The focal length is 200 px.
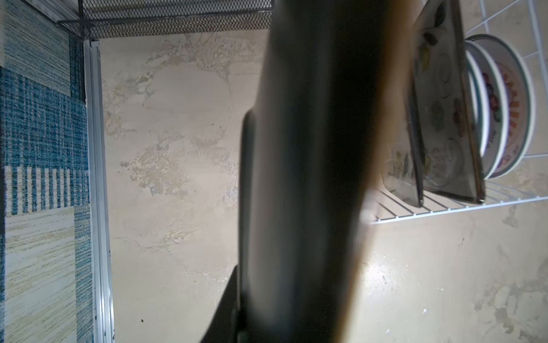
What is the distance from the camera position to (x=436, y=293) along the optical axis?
416 millimetres

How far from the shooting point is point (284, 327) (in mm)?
67

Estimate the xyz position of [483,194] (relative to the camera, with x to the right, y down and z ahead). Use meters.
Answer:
(0.185, 0.019, 0.193)

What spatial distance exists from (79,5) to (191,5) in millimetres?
199

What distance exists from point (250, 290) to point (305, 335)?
21mm

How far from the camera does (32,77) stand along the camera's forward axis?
0.30 meters

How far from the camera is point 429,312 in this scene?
41.3cm

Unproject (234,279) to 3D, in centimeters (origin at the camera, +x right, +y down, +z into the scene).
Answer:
(-1.6, 4.0, 8.0)

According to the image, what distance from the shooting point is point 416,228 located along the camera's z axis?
41.6 centimetres

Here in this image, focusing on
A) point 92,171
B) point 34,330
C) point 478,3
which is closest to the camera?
point 34,330

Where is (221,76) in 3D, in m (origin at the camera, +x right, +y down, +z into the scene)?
(-0.108, -0.179, 0.387)

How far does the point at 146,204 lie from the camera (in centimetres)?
36.9

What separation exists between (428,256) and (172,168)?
52.4 cm

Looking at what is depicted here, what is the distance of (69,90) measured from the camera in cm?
37.2

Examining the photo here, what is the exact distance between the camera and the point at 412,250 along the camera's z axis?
1.357ft

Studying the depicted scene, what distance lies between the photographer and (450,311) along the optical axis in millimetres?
417

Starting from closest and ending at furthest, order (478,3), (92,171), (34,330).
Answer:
1. (34,330)
2. (92,171)
3. (478,3)

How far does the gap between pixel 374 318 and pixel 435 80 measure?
15.50 inches

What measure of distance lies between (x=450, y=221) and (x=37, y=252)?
74.3 cm

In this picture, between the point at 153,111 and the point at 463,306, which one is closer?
the point at 153,111

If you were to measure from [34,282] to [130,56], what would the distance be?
1.328 feet

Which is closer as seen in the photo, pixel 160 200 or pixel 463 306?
pixel 160 200
